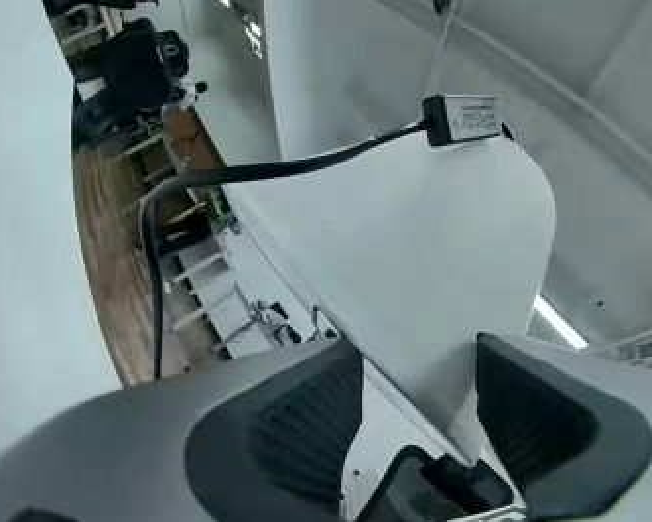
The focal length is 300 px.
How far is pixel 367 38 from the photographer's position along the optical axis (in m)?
3.093

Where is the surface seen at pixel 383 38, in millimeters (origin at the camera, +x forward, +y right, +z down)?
(2882, 541, -2628)

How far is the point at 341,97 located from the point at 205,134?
241.2 centimetres

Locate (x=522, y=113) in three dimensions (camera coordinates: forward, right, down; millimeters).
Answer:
(2079, 1760, -1320)

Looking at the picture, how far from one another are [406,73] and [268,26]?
169.5 centimetres

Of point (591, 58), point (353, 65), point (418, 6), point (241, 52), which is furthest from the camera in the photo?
point (241, 52)

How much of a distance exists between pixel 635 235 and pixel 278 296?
4132mm

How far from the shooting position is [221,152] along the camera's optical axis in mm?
4863

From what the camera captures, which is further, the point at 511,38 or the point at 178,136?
the point at 178,136

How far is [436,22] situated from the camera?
85.61 inches

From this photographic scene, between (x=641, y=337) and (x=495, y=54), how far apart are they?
3.467 m

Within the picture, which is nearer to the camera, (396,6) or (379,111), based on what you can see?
(396,6)

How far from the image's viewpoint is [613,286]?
2.268 m

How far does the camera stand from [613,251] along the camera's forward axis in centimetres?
206.2

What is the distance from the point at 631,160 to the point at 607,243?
37.41 inches

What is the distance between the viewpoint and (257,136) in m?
5.065

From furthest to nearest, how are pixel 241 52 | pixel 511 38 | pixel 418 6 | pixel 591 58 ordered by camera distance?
pixel 241 52 → pixel 418 6 → pixel 511 38 → pixel 591 58

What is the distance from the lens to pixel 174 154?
13.937ft

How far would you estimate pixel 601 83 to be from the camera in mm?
1381

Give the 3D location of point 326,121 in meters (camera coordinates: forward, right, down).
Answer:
(4.350, -0.081, -2.135)

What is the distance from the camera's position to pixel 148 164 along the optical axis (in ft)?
15.251

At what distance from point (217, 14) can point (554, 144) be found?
7779 mm
